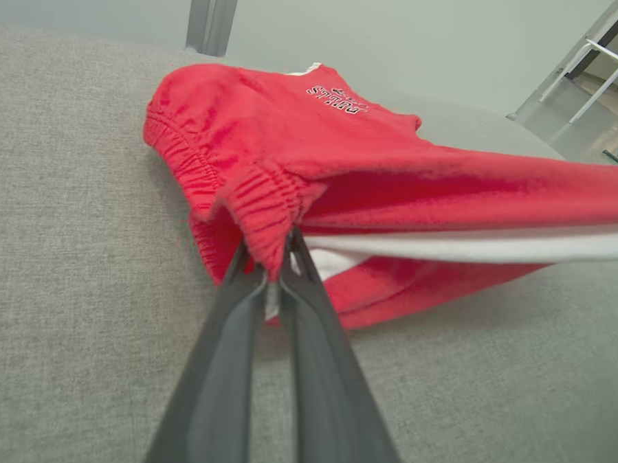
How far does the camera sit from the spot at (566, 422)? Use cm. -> Approximately 22.3 cm.
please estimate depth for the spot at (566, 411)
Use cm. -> I'd say 22.8 cm.
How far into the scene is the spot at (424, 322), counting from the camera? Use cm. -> Maybe 21.6 cm.
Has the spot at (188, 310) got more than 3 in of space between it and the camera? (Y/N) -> Y.
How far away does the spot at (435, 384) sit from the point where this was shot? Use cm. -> Somewhere near 19.6 cm.
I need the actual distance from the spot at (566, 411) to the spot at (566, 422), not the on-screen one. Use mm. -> My estimate is 7 mm.
